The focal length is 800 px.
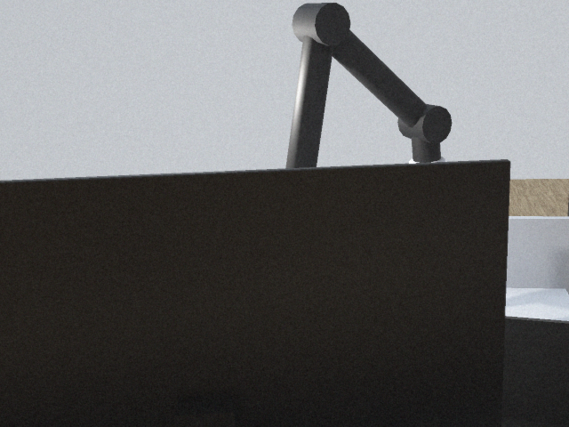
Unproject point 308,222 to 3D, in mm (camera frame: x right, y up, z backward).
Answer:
(22, -8, -718)

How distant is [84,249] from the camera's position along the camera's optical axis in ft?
2.361

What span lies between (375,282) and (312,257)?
0.064 meters

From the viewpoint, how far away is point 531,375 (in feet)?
3.936

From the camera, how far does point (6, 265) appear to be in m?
0.722

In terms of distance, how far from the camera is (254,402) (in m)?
0.763

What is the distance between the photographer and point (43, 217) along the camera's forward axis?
0.711 meters

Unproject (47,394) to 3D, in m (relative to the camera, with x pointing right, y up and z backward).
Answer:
(-0.222, -0.169, -0.756)

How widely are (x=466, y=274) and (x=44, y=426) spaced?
0.422m

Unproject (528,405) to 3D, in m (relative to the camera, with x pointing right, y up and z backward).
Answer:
(0.375, -0.294, -1.213)

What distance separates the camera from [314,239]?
722mm

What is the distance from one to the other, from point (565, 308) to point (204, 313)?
1129 millimetres

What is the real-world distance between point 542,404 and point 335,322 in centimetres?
60.8

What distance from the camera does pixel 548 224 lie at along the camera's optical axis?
1.721m

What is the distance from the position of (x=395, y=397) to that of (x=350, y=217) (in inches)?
7.32

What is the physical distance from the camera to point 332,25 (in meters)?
1.293

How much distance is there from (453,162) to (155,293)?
0.968 feet

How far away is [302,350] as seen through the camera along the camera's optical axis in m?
0.750
